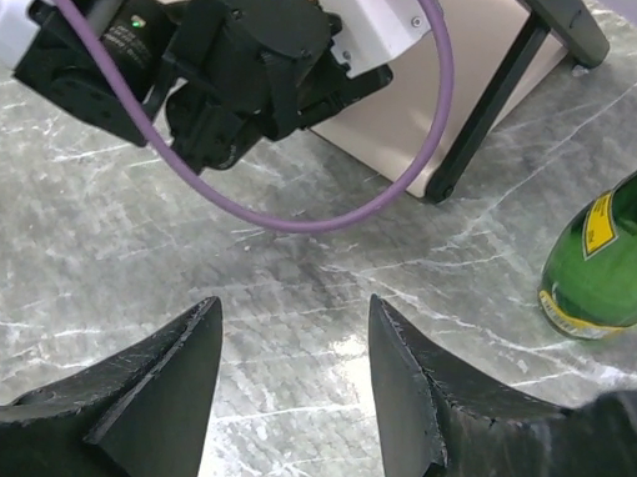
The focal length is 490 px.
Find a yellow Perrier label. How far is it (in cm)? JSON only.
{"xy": [598, 225], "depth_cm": 26.4}
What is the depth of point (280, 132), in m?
0.304
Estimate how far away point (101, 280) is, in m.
0.423
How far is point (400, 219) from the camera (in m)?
0.413
